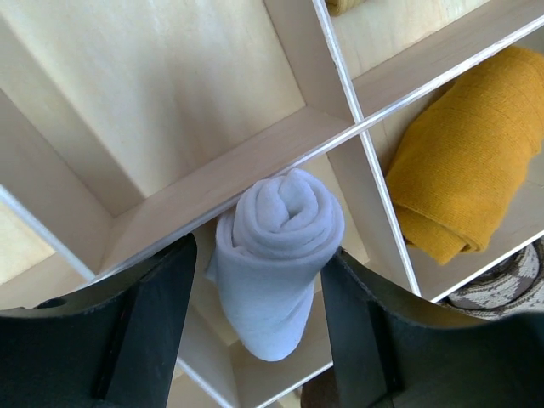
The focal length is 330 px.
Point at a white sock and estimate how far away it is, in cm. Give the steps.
Pixel: (284, 231)
Edges: (216, 237), (314, 278)
Apparent span = √((314 − 216)² + (278 − 237)²) = 106 px
Physical span ≈ 3.8 cm
Distance = focal length × physical span / apparent span = 330 × 3.8 / 106 = 11.8 cm
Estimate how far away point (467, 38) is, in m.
0.135
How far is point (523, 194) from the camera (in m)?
0.195
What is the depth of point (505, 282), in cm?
17.8
